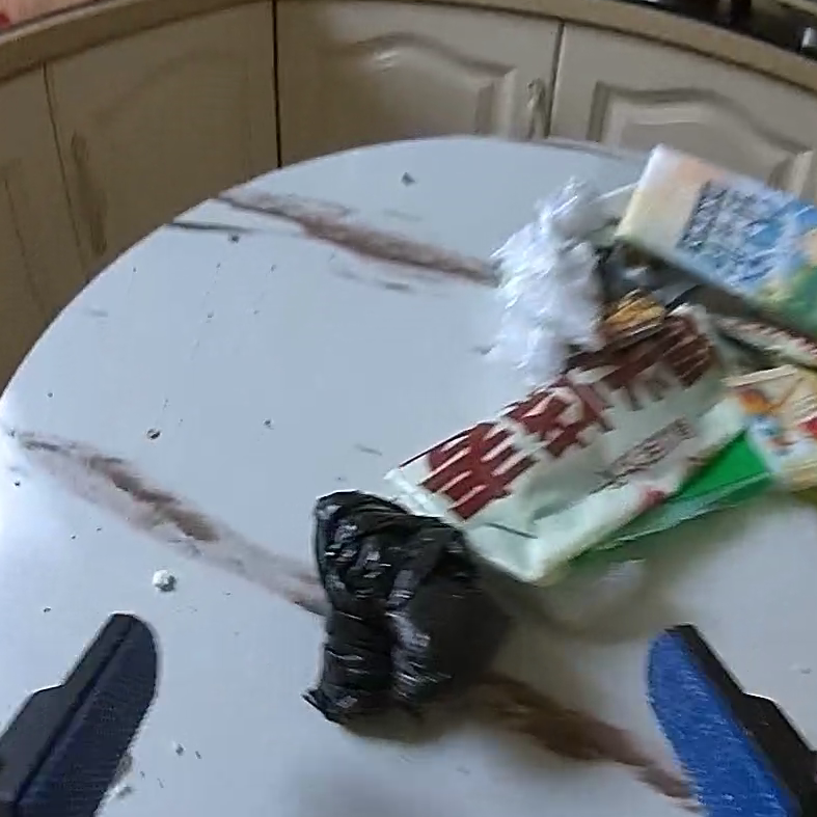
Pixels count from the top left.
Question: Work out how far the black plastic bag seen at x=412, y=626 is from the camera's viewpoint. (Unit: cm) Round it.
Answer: Looks like 17 cm.

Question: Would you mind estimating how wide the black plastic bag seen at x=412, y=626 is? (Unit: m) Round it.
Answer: I'd say 0.05 m.

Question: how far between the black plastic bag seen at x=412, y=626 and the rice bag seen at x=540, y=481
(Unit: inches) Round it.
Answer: 3 in

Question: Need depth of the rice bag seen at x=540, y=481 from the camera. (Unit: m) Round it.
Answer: I'd say 0.22 m.

